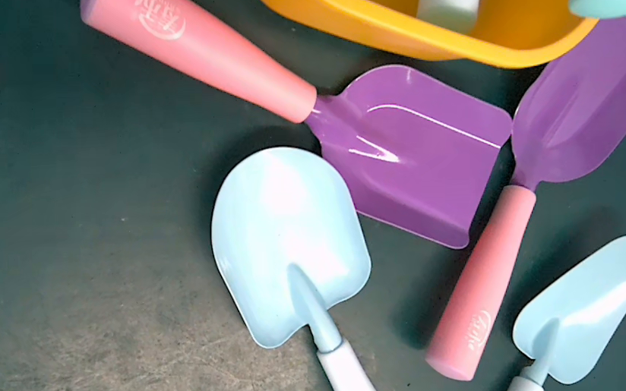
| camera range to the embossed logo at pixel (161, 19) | 19 cm |
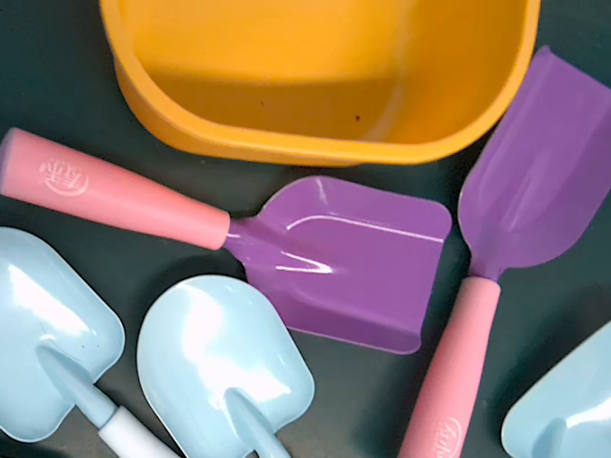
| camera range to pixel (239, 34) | 27 cm |
